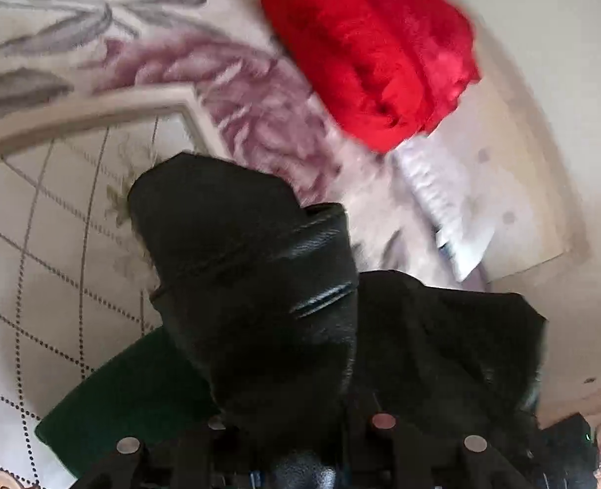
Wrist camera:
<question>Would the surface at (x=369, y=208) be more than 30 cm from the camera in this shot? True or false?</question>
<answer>true</answer>
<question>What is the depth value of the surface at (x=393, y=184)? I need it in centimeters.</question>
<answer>approx. 74 cm</answer>
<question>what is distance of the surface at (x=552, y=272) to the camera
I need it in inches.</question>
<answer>approx. 42 in</answer>
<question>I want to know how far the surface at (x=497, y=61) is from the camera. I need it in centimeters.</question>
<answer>approx. 85 cm</answer>
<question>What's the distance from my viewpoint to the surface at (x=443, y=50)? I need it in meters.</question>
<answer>approx. 0.55 m</answer>
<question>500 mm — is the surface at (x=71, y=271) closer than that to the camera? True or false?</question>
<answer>true</answer>
